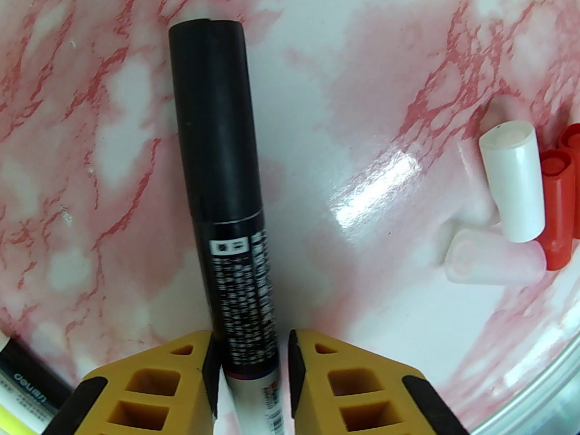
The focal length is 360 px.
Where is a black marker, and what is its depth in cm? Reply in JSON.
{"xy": [209, 64], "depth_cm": 6.1}
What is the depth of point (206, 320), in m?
0.089
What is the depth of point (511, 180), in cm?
7.0
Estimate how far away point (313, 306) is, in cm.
8.9
